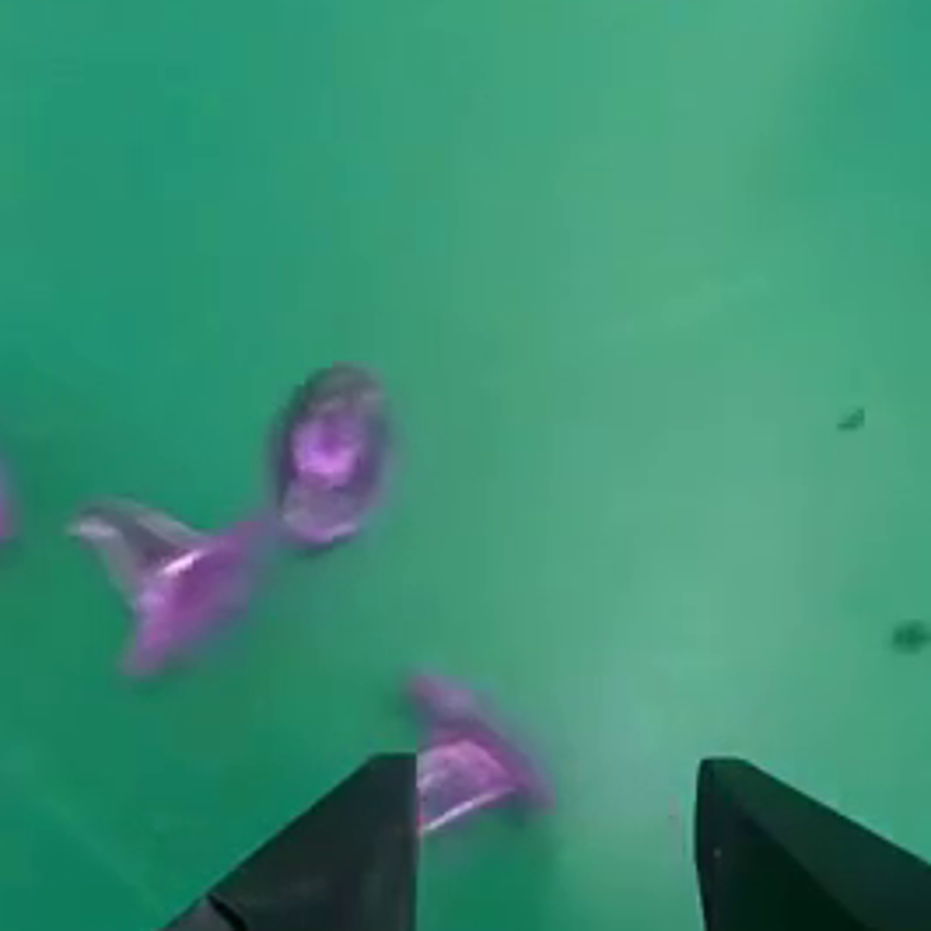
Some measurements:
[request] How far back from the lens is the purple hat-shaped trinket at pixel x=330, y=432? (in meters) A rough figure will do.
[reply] Approximately 0.15 m
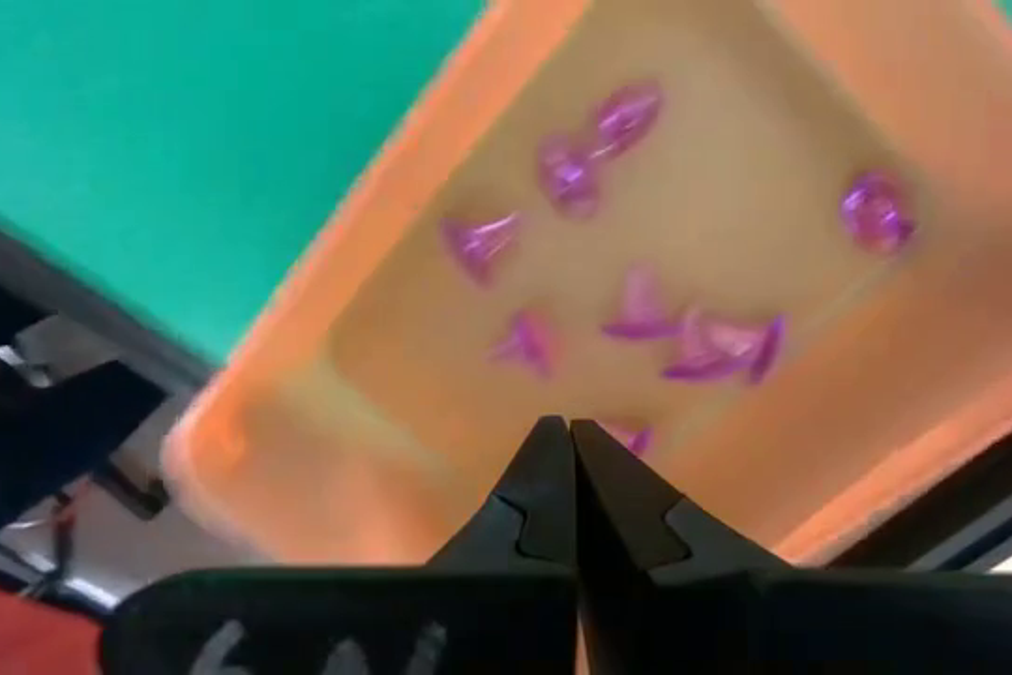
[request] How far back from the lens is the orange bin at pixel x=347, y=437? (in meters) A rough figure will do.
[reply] Approximately 0.20 m
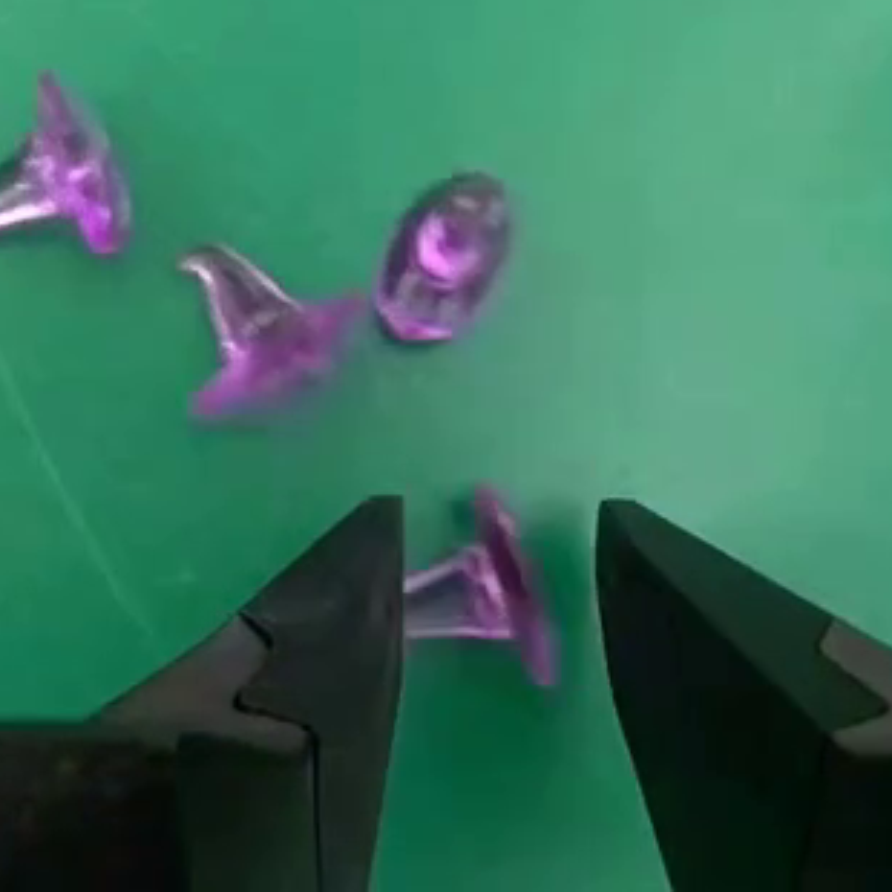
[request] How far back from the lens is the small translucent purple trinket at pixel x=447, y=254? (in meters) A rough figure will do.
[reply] Approximately 0.12 m
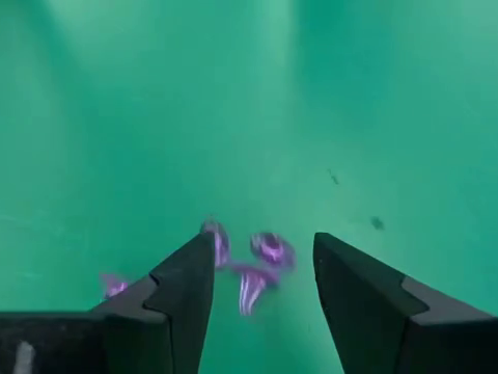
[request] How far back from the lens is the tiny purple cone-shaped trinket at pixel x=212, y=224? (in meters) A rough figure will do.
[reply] Approximately 0.17 m
